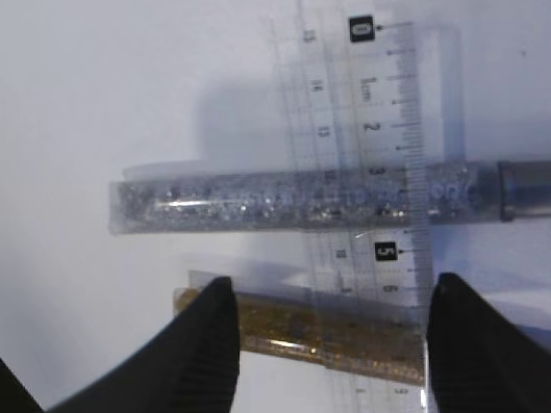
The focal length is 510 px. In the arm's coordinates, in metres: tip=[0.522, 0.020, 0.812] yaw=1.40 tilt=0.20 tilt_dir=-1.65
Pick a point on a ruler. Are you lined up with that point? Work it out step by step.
Ruler: pixel (391, 212)
Where the gripper would land: (339, 256)
Error right in the image ≈ 0.012 m
Error up in the image ≈ 0.016 m
Image right, in the arm's axes = (cos(yaw), sin(yaw)) = (cos(1.40), sin(1.40)) = (0.170, 0.985)
Image up, in the arm's axes = (-sin(yaw), cos(yaw)) = (-0.985, 0.170)
Move = error right × image right + error up × image up = 0.012 × (0.170, 0.985) + 0.016 × (-0.985, 0.170) = (-0.014, 0.015) m
Target = tip + move = (0.522, 0.020) + (-0.014, 0.015) = (0.508, 0.035) m
Distance to move = √((-0.014)² + 0.015²) = 0.021 m
Lined up (within 0.02 m)? 0.021 ≥ 0.02, so no
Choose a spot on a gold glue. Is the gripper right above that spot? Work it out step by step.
Gold glue: pixel (323, 332)
Where the gripper would land: (339, 256)
Error right in the image ≈ -0.003 m
Error up in the image ≈ -0.022 m
Image right, in the arm's axes = (cos(yaw), sin(yaw)) = (cos(1.40), sin(1.40)) = (0.170, 0.985)
Image up, in the arm's axes = (-sin(yaw), cos(yaw)) = (-0.985, 0.170)
Move = error right × image right + error up × image up = -0.003 × (0.170, 0.985) + (-0.022) × (-0.985, 0.170) = (0.021, -0.007) m
Target = tip + move = (0.522, 0.020) + (0.021, -0.007) = (0.543, 0.013) m
Distance to move = √(0.021² + (-0.007)²) = 0.022 m
Lined up (within 0.02 m)? 0.022 ≥ 0.02, so no
